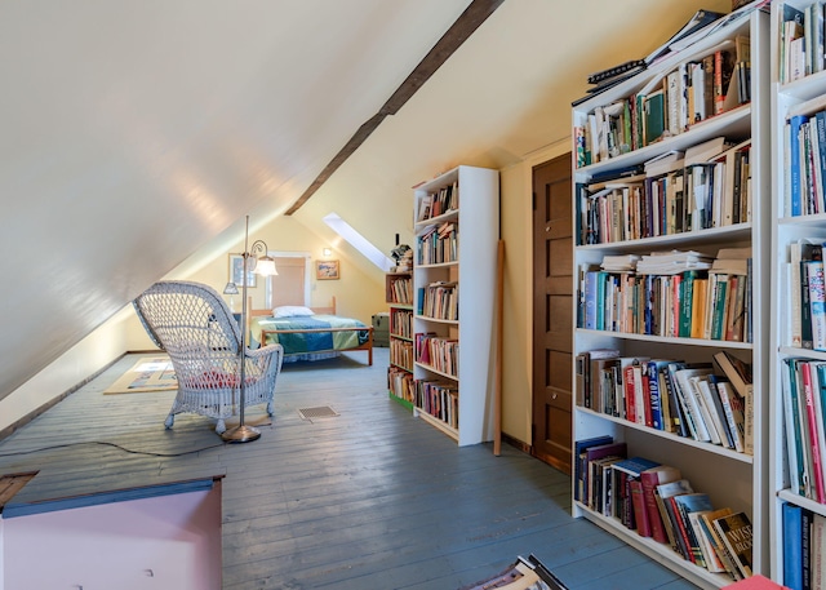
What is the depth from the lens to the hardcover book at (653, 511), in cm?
182.7
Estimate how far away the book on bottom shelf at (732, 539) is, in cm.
155.5
